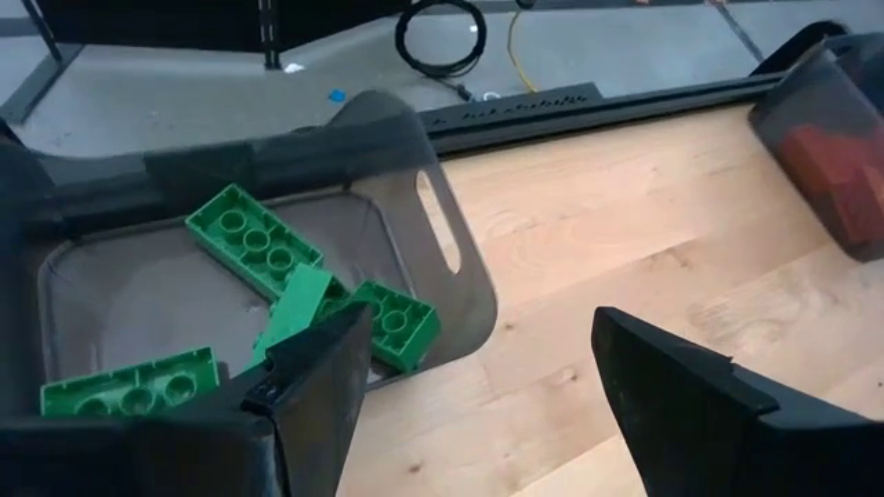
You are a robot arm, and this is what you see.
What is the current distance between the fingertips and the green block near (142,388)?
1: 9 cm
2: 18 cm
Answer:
2
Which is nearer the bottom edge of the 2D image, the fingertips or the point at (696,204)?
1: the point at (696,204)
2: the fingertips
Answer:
2
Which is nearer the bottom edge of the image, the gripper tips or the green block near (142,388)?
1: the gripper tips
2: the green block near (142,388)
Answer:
2
